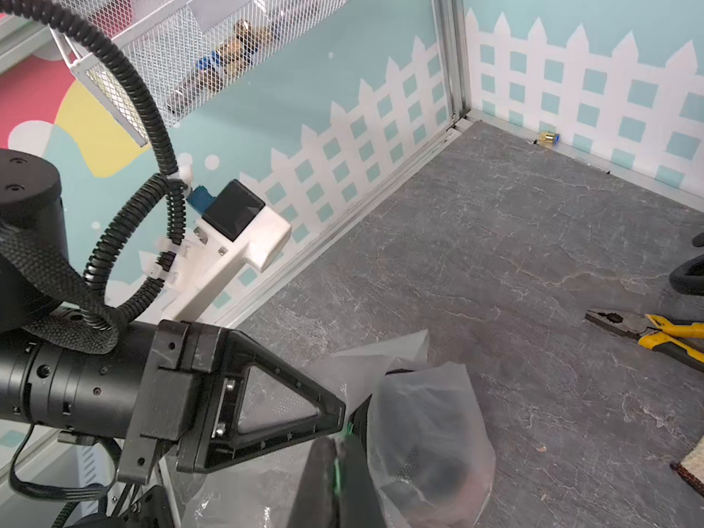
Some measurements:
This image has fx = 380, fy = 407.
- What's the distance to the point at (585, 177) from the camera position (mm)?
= 553
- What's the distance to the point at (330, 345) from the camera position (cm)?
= 53.1
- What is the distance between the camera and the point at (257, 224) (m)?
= 0.220
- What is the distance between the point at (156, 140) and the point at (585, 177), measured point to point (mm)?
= 570
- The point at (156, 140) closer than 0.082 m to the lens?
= no
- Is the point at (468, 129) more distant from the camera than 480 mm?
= yes
